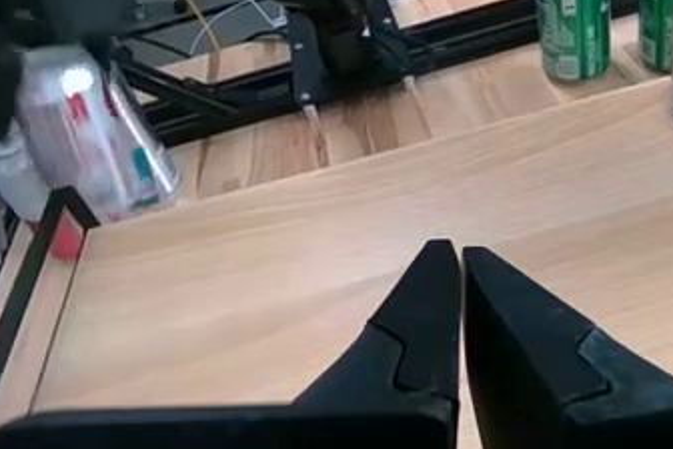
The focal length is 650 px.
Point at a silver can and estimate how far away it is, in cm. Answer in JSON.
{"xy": [99, 155], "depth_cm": 51.0}
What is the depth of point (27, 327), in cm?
30.1
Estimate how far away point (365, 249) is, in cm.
31.9
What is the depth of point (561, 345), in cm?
6.9
